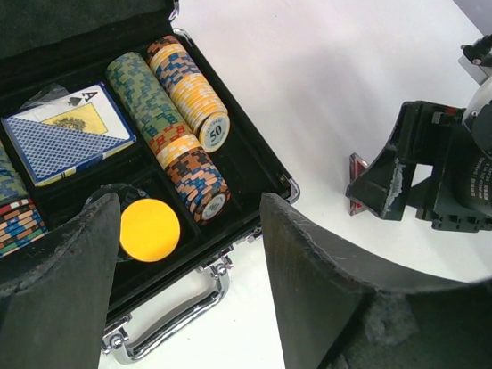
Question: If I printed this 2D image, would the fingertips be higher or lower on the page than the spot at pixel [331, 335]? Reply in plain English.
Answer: In the 2D image, the fingertips appear higher than the spot at pixel [331, 335].

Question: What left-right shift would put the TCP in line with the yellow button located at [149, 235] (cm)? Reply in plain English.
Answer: Estimate: 3.4cm left.

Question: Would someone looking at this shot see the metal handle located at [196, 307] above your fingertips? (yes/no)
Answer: No.

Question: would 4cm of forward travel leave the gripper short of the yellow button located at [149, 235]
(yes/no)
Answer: yes

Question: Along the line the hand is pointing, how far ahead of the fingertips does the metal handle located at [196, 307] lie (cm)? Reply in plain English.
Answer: The metal handle located at [196, 307] is 2.2cm ahead.

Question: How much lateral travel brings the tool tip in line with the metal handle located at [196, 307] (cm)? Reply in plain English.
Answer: It comes to 0.3cm right.

